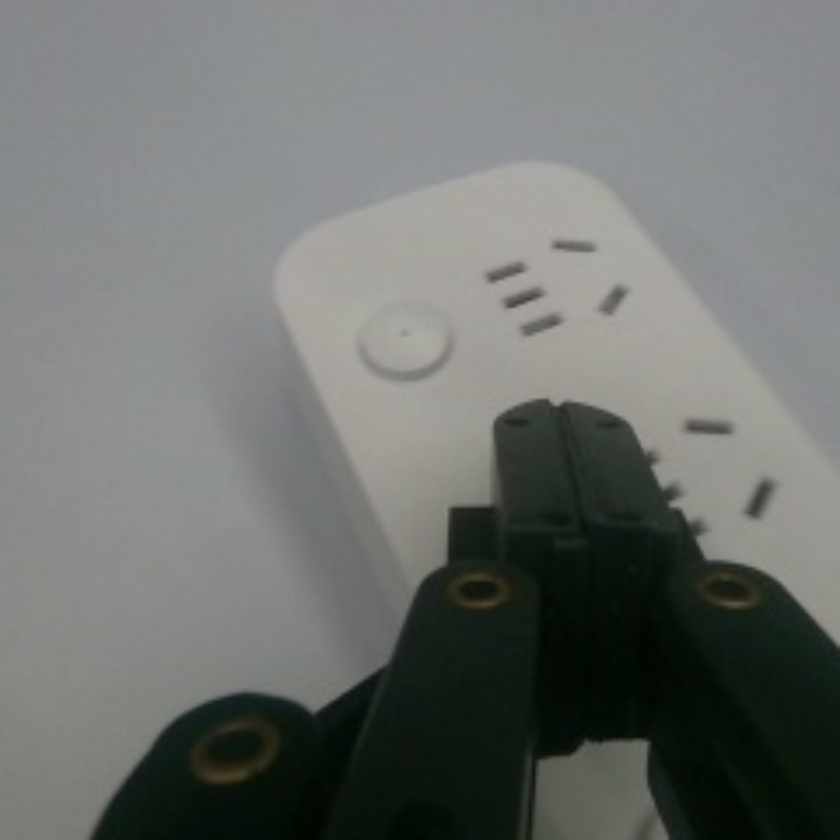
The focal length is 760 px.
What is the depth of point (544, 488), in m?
0.079
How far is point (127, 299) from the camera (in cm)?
16.6
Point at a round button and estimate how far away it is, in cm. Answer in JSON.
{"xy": [407, 330], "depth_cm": 12.5}
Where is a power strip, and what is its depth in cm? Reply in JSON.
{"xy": [484, 295], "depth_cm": 13.1}
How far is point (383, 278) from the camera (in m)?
0.132
